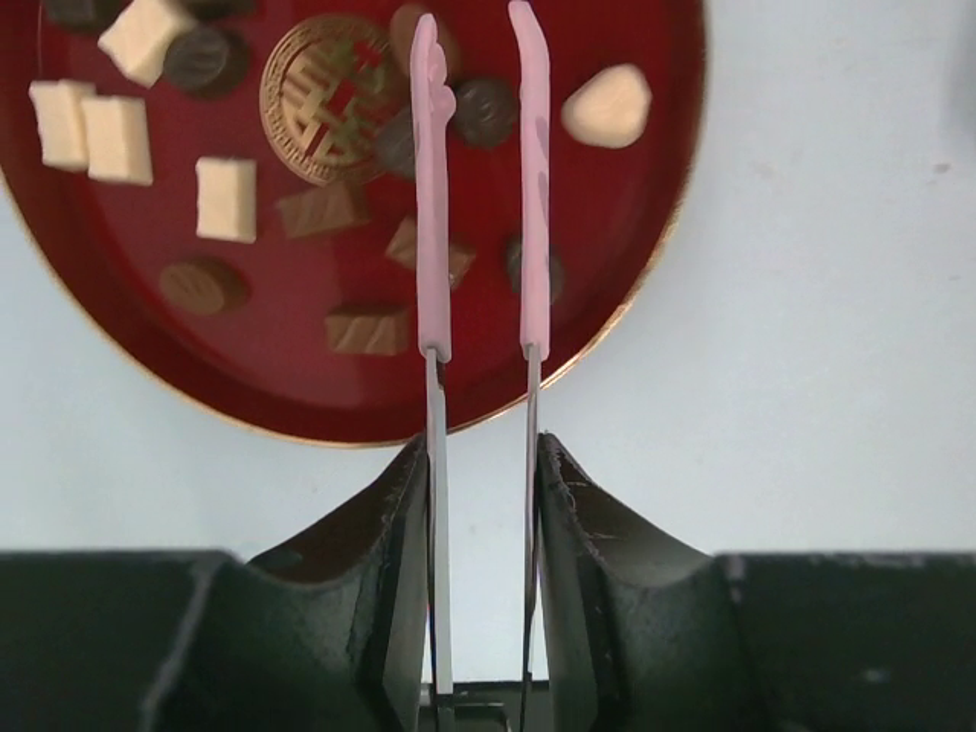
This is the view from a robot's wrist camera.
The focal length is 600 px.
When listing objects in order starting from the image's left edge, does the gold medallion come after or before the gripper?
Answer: before
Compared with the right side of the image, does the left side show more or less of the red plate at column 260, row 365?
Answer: more
